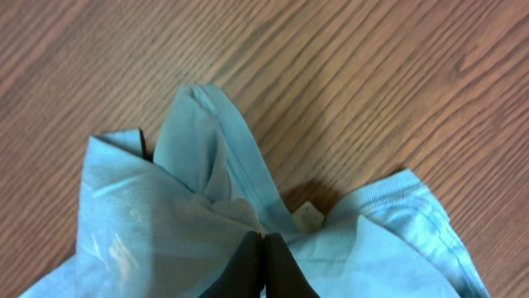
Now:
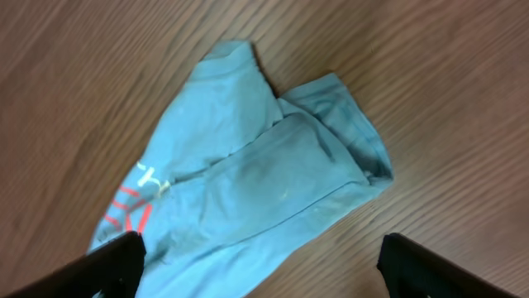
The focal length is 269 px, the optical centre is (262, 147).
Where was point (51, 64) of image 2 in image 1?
out of view
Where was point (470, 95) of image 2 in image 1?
[528, 191]
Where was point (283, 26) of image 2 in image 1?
[299, 132]
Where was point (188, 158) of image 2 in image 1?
out of view
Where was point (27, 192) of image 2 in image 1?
out of view
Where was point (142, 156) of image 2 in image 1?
out of view
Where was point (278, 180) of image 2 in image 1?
out of view
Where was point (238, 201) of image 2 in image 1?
out of view
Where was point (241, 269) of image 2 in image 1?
out of view
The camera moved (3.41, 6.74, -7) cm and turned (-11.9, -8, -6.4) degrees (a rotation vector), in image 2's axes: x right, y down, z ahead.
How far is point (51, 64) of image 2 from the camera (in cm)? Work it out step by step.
In image 1: out of view, so can't triangulate
Depth by eye ~ 27.2 cm
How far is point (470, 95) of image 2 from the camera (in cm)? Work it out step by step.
In image 1: (528, 191)
Lens distortion: small
With the camera's turn undone = (528, 191) rotated by (11.9, 8, 6.4) degrees = (601, 173)
Disparity in x = 601 - 470 = 131 px
Pixels from centre = 601 - 262 = 339 px
Depth = (focal length * move right - pixels from centre * move ahead) / disparity = (269 * 3.41 - 339 * (-7)) / 131 = (917.29 - (-2373)) / 131 = 3290.29 / 131 = 25.1 cm
